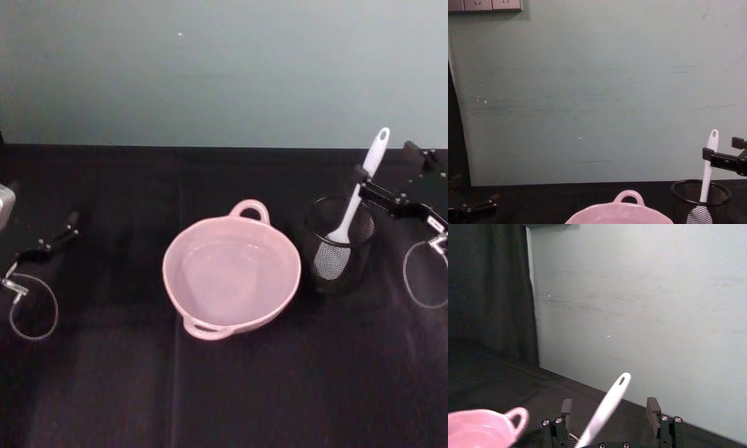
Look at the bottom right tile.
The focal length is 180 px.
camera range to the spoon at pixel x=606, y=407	7.1 inches
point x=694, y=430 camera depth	13.7 inches
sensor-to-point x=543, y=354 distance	39.8 inches
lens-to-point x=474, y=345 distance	28.8 inches
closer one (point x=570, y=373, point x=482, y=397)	Point x=482, y=397
